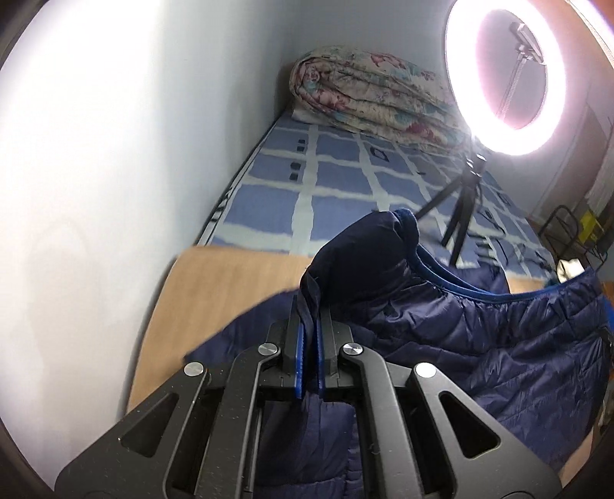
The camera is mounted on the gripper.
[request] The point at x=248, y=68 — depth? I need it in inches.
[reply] Roughly 14.0 inches
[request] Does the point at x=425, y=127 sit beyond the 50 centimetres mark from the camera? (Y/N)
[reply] Y
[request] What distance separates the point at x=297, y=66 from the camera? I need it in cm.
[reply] Roughly 58.4 centimetres
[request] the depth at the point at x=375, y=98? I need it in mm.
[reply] Roughly 658 millimetres
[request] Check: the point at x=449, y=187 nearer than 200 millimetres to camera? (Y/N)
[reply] N
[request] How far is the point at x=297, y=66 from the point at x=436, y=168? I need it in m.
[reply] Roughly 0.561 metres
